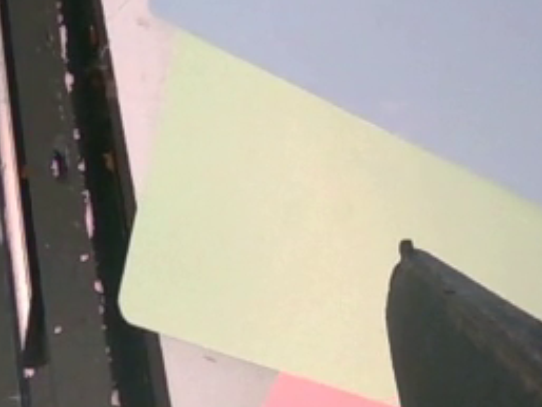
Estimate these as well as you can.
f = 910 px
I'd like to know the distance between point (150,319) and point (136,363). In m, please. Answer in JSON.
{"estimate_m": 0.029}
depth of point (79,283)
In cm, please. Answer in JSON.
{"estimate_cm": 44.0}
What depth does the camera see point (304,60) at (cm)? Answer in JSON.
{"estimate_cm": 38.3}
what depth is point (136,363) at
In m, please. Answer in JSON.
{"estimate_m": 0.422}
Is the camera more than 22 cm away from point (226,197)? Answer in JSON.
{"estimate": true}
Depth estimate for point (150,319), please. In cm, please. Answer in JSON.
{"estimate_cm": 40.6}
